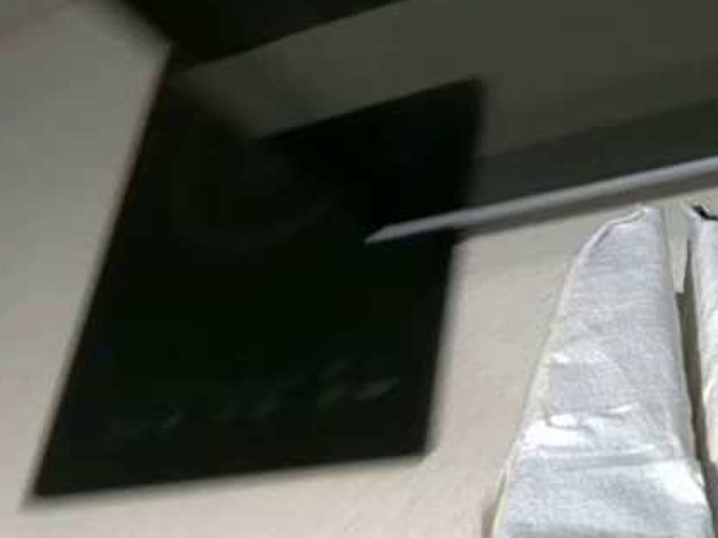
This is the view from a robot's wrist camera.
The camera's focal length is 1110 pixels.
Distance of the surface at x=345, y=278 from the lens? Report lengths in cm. 64.6 cm.
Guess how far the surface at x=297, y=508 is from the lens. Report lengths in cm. 59.2 cm.
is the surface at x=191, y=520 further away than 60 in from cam Nope.
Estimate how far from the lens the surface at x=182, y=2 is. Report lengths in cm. 45.9 cm.
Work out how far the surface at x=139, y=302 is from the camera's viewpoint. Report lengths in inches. 29.9 in.
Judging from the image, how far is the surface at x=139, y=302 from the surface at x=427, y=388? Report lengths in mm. 262 mm.
